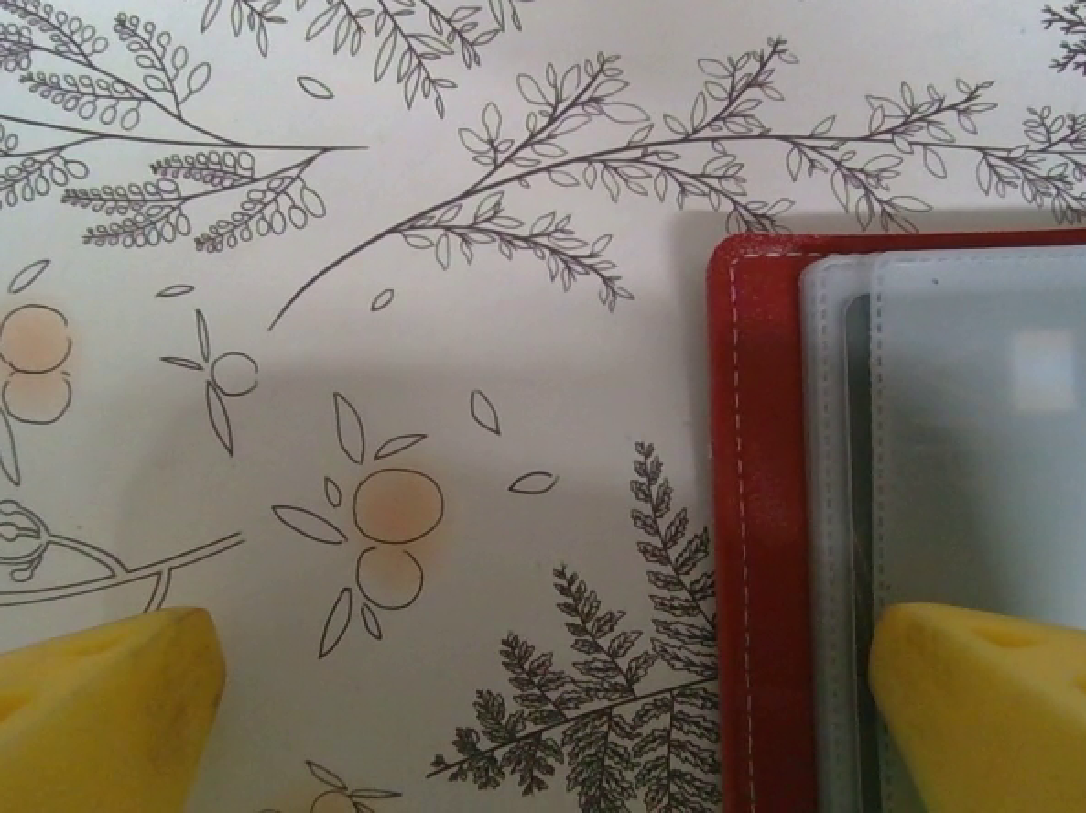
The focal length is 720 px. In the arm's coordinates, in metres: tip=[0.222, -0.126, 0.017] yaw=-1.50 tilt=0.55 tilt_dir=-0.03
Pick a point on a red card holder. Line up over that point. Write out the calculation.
Red card holder: pixel (755, 271)
Going straight down, the gripper lands at: (569, 621)
Offset right in the picture ~ 0.025 m
Offset up in the picture ~ 0.048 m
Picture right, in the arm's axes = (cos(yaw), sin(yaw)) = (cos(-1.50), sin(-1.50)) = (0.071, -0.997)
Picture up, in the arm's axes = (-sin(yaw), cos(yaw)) = (0.997, 0.071)
Move = offset right * picture right + offset up * picture up = 0.025 * (0.071, -0.997) + 0.048 * (0.997, 0.071) = (0.050, -0.022) m
New position = tip + move = (0.222, -0.126) + (0.050, -0.022) = (0.272, -0.148) m
Length of the move = sqrt(0.050**2 + (-0.022)**2) = 0.055 m
Lined up before moving (within 0.02 m)? 0.055 >= 0.02, so no
